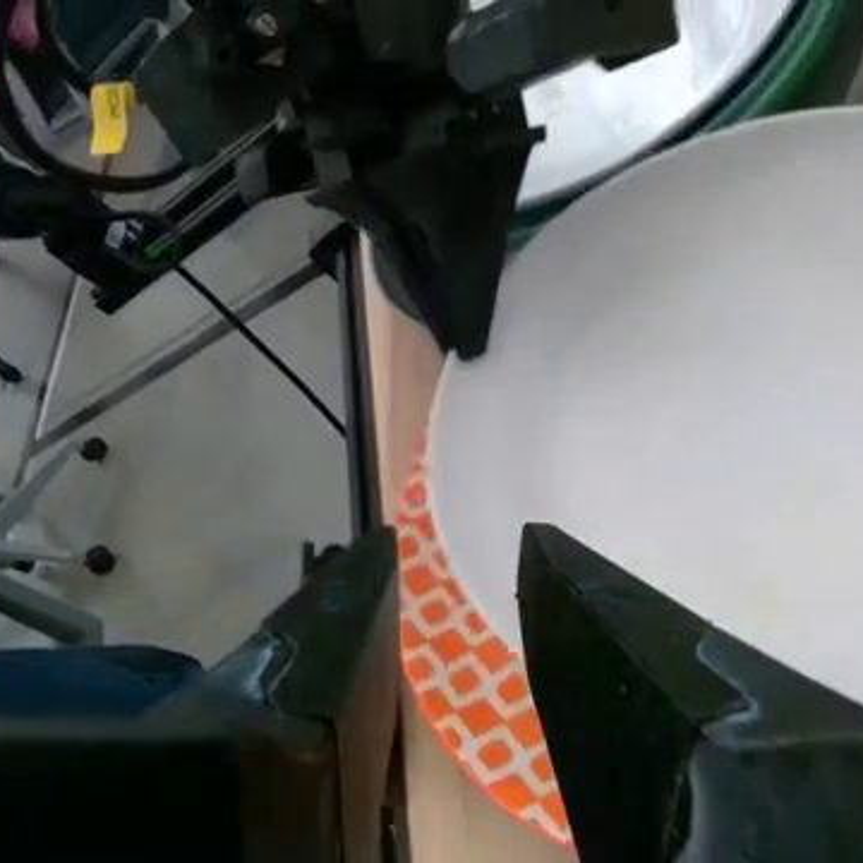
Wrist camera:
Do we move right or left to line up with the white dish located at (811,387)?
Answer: The answer is right.
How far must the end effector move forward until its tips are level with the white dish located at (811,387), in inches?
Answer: Looks like 5.3 inches.
